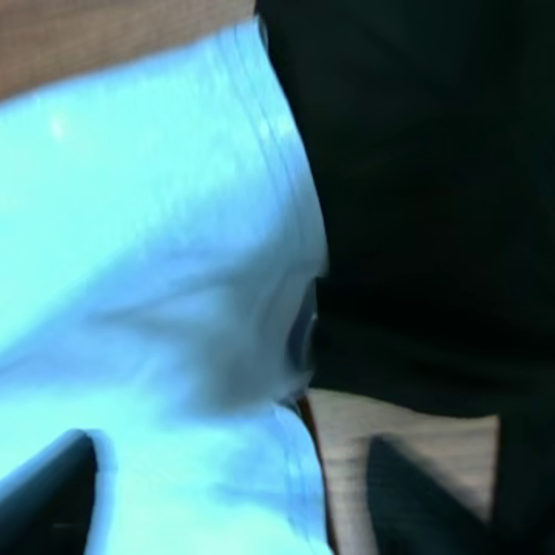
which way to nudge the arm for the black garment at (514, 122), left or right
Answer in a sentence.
To center on the black garment at (514, 122), the arm must translate right.
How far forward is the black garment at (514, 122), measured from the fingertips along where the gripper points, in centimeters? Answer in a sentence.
The gripper's remaining advance to be level with the black garment at (514, 122) is 10.4 cm.
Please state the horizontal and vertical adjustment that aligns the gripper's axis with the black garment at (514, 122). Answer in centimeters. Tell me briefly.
It's 9.6 cm to the right and 4.8 cm up.
